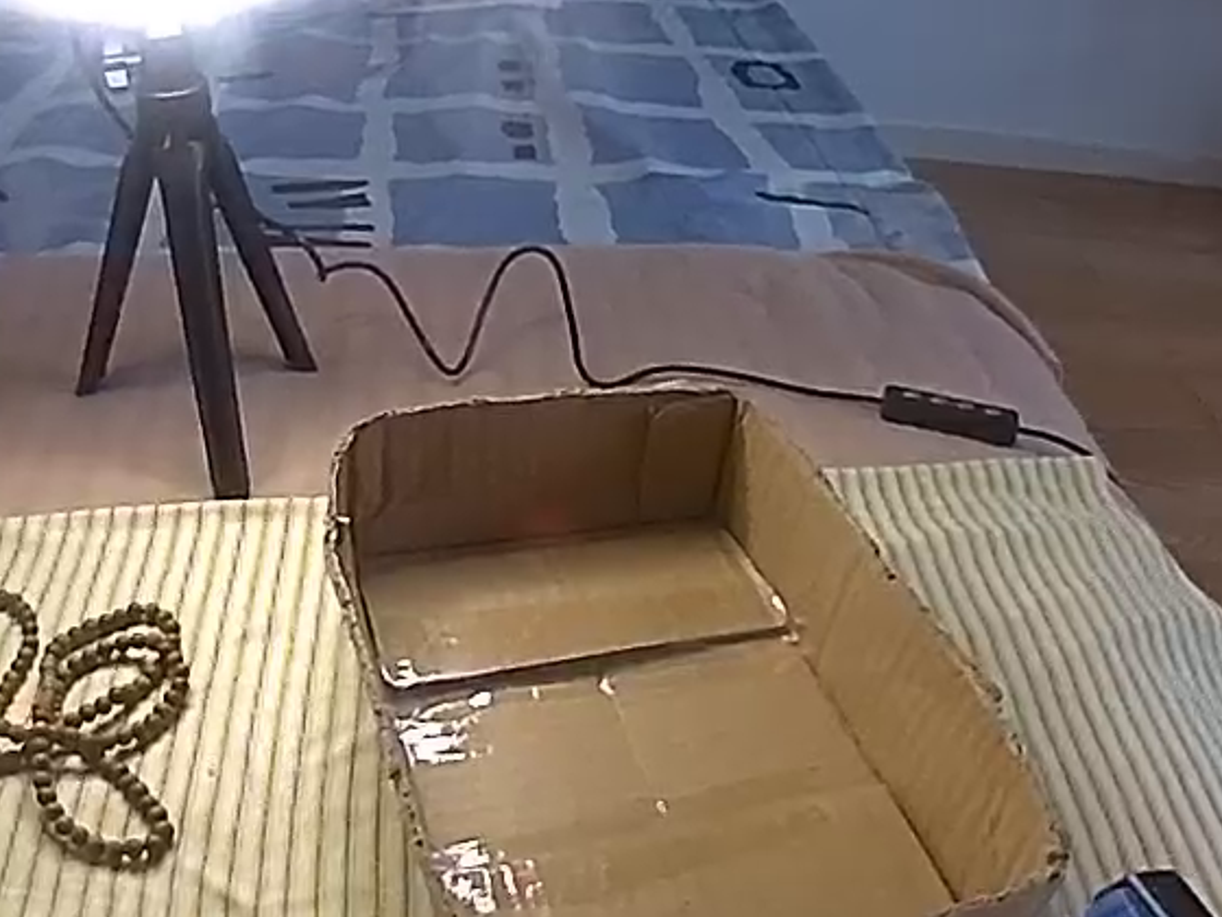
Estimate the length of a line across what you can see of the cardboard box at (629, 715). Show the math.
Physical size ~ 18.3 cm
Edges: (399, 781), (936, 628)
Apparent size = sqrt((936 - 399)**2 + (781 - 628)**2) = 558 px
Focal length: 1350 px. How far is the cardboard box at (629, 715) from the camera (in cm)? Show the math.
Depth = focal length * physical size / apparent size = 1350 * 18.3 / 558 = 44.3 cm
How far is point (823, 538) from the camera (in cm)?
47.8
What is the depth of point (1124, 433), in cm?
129.1
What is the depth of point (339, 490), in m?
0.467
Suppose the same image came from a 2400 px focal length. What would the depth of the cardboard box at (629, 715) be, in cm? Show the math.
Depth = focal length * physical size / apparent size = 2400 * 18.3 / 558 = 78.7 cm
